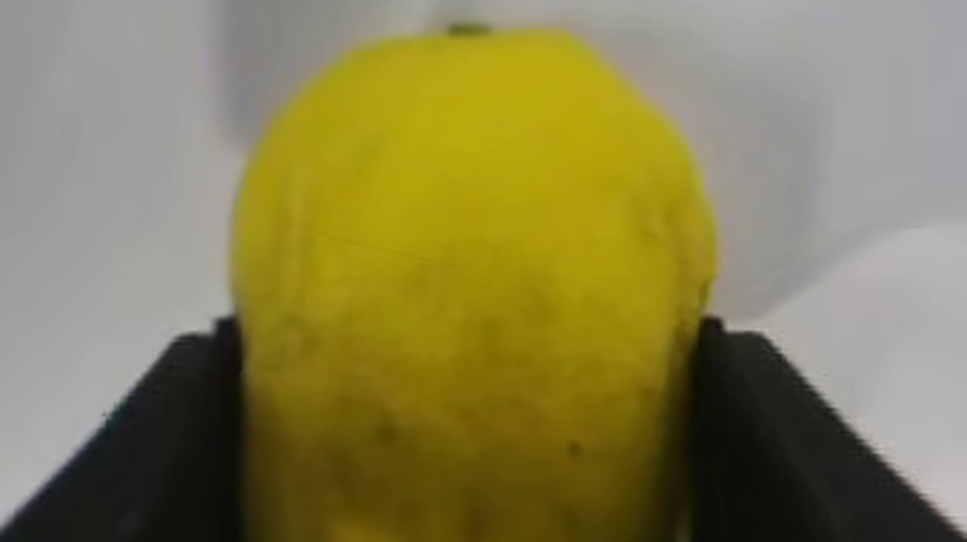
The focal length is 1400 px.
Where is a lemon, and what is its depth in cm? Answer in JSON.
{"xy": [474, 238], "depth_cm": 10.8}
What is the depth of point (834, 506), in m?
0.088
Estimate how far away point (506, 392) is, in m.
0.106
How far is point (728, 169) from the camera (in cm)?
13.9
